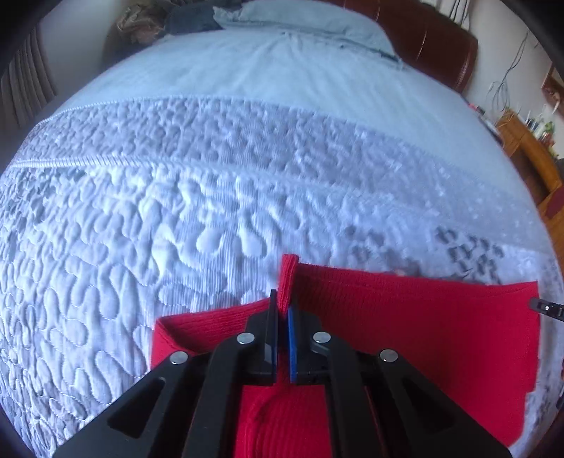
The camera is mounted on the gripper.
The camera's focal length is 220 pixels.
whether the spot at (278,150) is farther from the viewer than the spot at (302,359)
Yes
Looking at this photo, would you say the spot at (114,346) is nearer to the camera than the spot at (413,141)?
Yes
Say the depth of the spot at (371,176). Give it in inches.
Around 9.0 inches
Depth check: which is nearer the camera, the spot at (240,184) or the spot at (255,365)?
The spot at (255,365)
Taking depth into account, what's the distance between the spot at (240,184) and the spot at (114,346)? Give it in inches.
Around 6.5 inches
The spot at (278,150) to the spot at (371,176), how far? Give it in inches.
Around 4.4 inches
